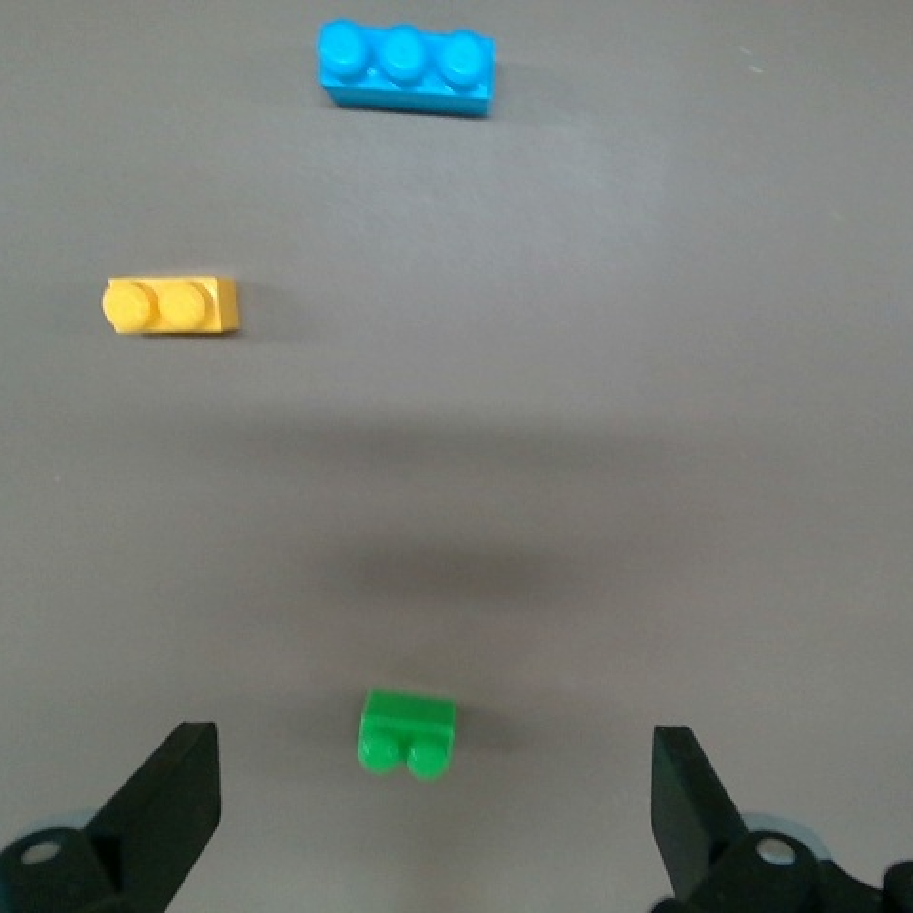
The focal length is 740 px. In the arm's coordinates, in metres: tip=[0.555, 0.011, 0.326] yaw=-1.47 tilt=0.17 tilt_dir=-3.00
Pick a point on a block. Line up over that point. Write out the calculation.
Block: pixel (400, 67)
Going straight down, the gripper lands at: (464, 431)
Offset right in the picture ≈ -0.027 m
Offset up in the picture ≈ 0.208 m
Picture right, in the arm's axes = (cos(yaw), sin(yaw)) = (cos(-1.47), sin(-1.47)) = (0.101, -0.995)
Picture up, in the arm's axes = (-sin(yaw), cos(yaw)) = (0.995, 0.101)
Move = offset right × picture right + offset up × picture up = -0.027 × (0.101, -0.995) + 0.208 × (0.995, 0.101) = (0.204, 0.048) m
Target = tip + move = (0.555, 0.011) + (0.204, 0.048) = (0.759, 0.059) m
Length of the move = √(0.204² + 0.048²) = 0.210 m
Already lined up (within 0.02 m)? 0.210 ≥ 0.02, so no
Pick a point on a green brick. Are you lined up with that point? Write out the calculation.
Green brick: pixel (406, 727)
Going straight down, the gripper lands at: (464, 431)
Offset right in the picture ≈ -0.046 m
Offset up in the picture ≈ -0.197 m
Picture right, in the arm's axes = (cos(yaw), sin(yaw)) = (cos(-1.47), sin(-1.47)) = (0.101, -0.995)
Picture up, in the arm's axes = (-sin(yaw), cos(yaw)) = (0.995, 0.101)
Move = offset right × picture right + offset up × picture up = -0.046 × (0.101, -0.995) + (-0.197) × (0.995, 0.101) = (-0.201, 0.026) m
Target = tip + move = (0.555, 0.011) + (-0.201, 0.026) = (0.354, 0.037) m
Length of the move = √((-0.201)² + 0.026²) = 0.203 m
Lined up (within 0.02 m)? 0.203 ≥ 0.02, so no
